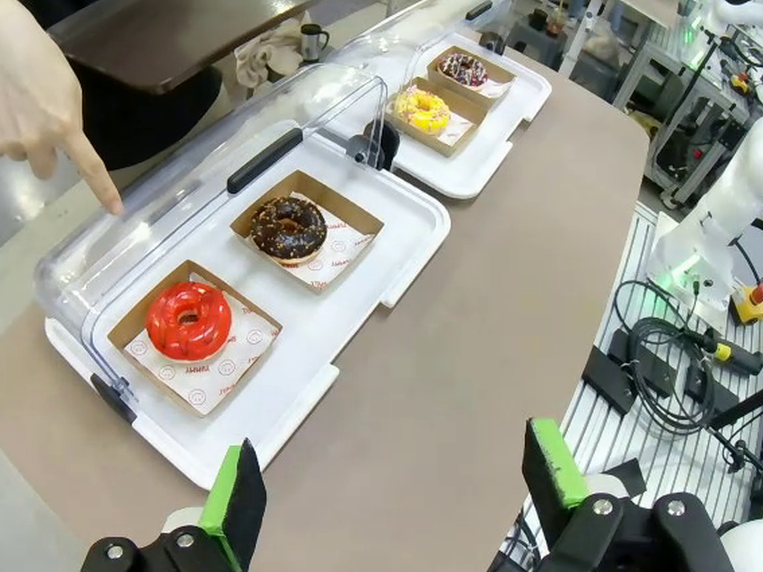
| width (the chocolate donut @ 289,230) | 9.0 cm. |
